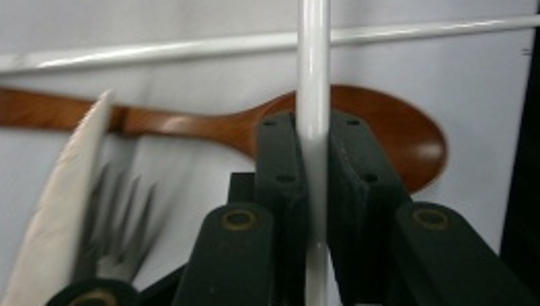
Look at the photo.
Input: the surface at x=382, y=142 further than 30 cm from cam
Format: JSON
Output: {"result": false}
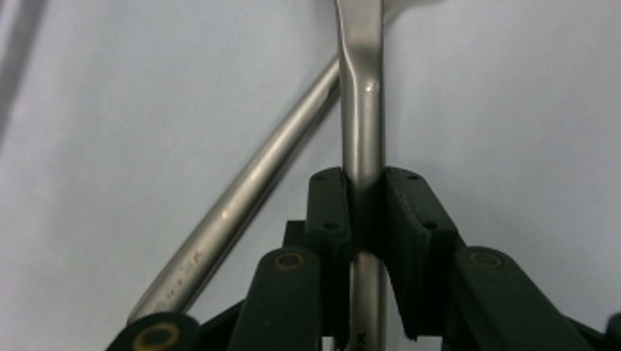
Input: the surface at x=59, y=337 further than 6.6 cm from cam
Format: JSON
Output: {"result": true}
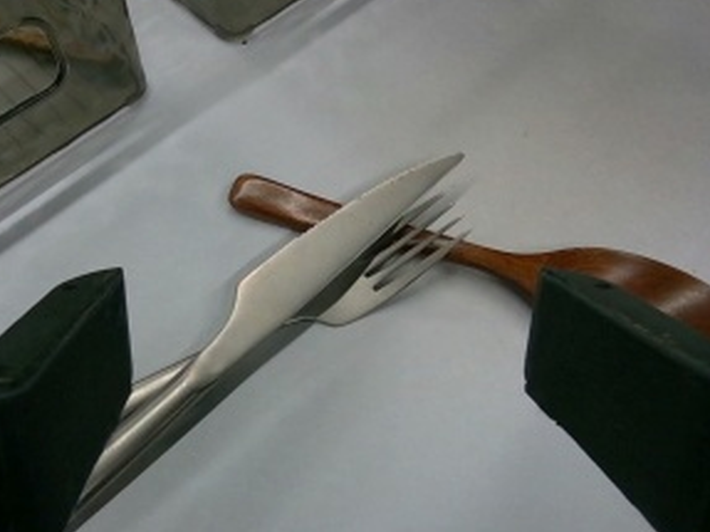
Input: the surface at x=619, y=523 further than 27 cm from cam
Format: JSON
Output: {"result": false}
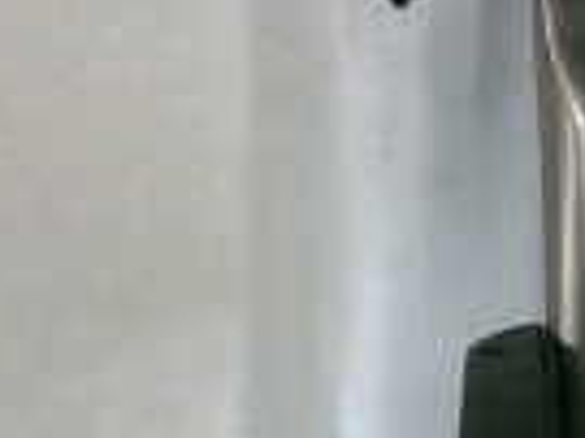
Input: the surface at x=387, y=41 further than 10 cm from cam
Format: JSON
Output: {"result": true}
